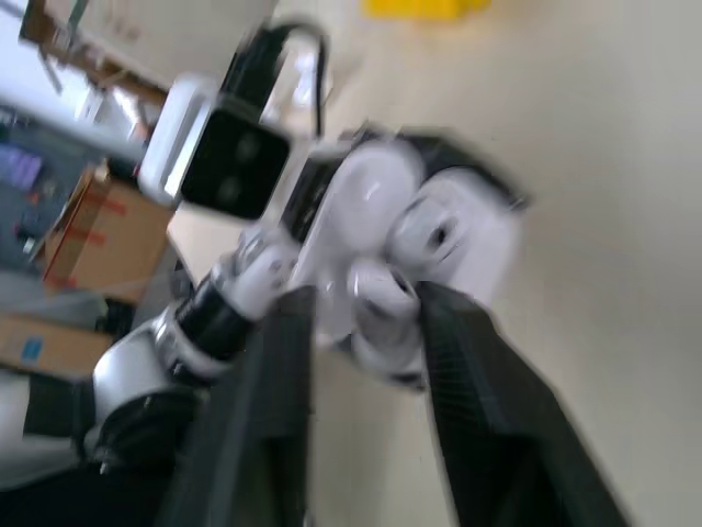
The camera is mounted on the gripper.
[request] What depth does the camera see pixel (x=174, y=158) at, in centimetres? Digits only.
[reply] 16.5
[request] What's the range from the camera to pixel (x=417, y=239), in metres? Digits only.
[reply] 0.115
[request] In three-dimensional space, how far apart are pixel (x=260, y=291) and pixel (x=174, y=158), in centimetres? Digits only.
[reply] 10.5
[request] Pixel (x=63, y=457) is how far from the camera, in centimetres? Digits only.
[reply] 26.1
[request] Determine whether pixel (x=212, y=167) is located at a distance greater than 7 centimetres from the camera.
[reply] yes
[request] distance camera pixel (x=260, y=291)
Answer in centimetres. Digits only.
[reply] 25.2
